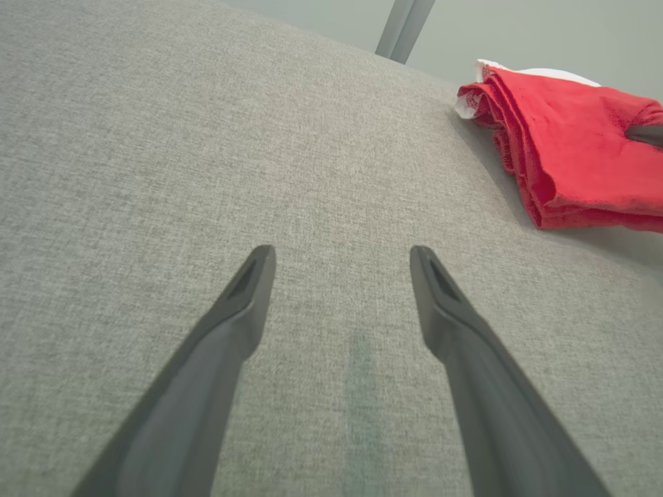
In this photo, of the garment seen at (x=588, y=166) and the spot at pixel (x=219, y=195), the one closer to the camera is the spot at pixel (x=219, y=195).
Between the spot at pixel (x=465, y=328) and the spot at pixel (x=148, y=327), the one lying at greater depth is the spot at pixel (x=148, y=327).
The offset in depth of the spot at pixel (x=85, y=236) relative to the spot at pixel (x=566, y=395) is -1.1 in.
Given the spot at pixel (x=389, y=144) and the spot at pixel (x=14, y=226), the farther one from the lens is the spot at pixel (x=389, y=144).
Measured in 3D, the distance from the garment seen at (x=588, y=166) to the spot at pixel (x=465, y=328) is 7.8 in.
